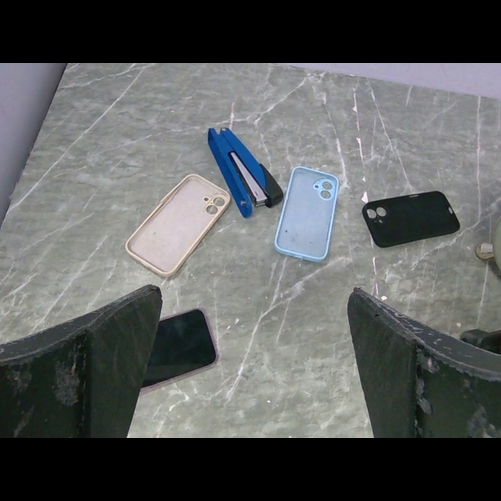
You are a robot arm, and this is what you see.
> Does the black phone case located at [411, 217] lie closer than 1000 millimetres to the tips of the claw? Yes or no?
Yes
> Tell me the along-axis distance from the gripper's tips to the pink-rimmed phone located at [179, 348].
80 millimetres
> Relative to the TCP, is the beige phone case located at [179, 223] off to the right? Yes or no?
No
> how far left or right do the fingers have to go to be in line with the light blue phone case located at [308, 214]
64 millimetres to the right
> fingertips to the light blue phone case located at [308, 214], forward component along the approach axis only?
283 millimetres
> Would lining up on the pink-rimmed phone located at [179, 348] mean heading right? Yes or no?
No
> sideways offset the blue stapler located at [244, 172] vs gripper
30 millimetres to the left
